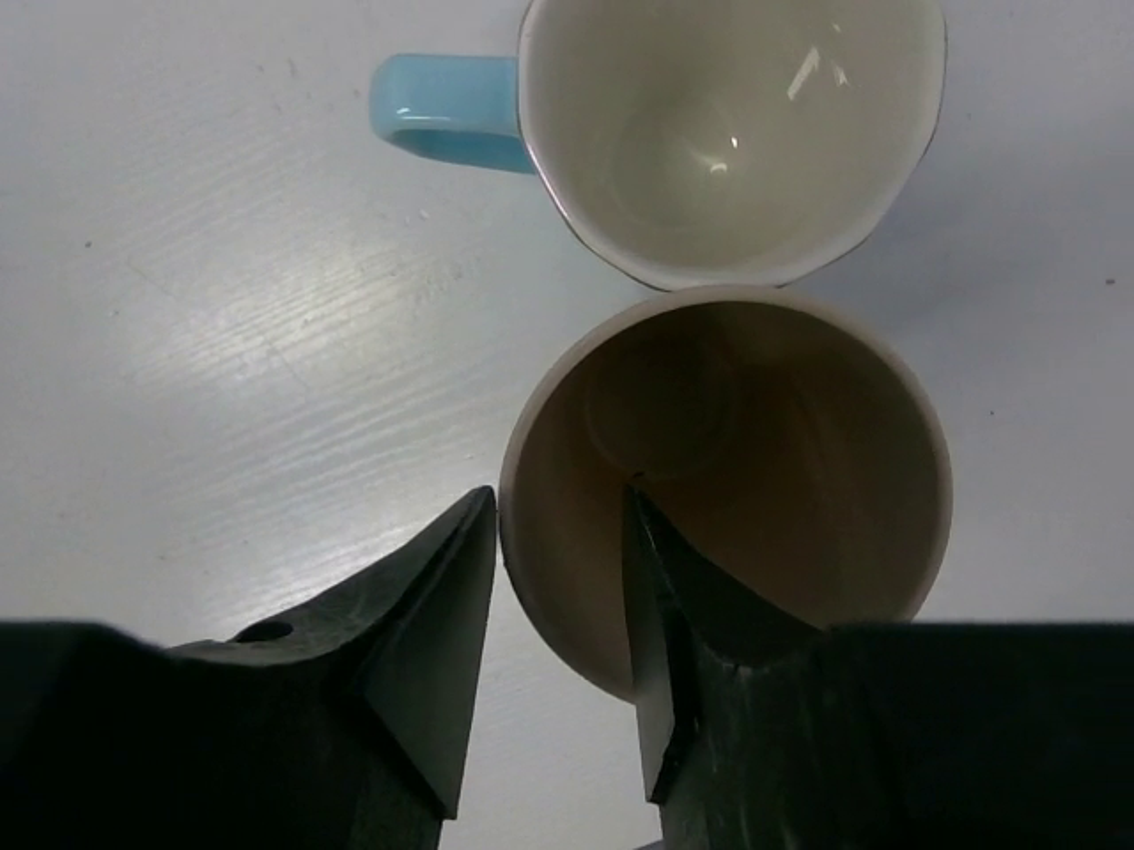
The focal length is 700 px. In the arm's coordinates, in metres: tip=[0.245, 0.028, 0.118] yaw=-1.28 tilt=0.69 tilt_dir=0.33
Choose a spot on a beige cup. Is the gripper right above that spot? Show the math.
Beige cup: at (782, 434)
Going straight down, the gripper lands at: (570, 450)
Gap right in the picture ≈ 0.063 m
Gap up in the picture ≈ 0.004 m
Picture right, in the arm's axes = (cos(yaw), sin(yaw)) = (cos(-1.28), sin(-1.28)) = (0.287, -0.958)
Picture up, in the arm's axes = (-sin(yaw), cos(yaw)) = (0.958, 0.287)
Move = gap right · picture right + gap up · picture up = 0.063 · (0.287, -0.958) + 0.004 · (0.958, 0.287) = (0.022, -0.059) m
Goal = tip + move = (0.245, 0.028) + (0.022, -0.059) = (0.267, -0.031) m
Length of the move = √(0.022² + (-0.059)²) = 0.063 m
Lined up (within 0.02 m)? 0.063 ≥ 0.02, so no
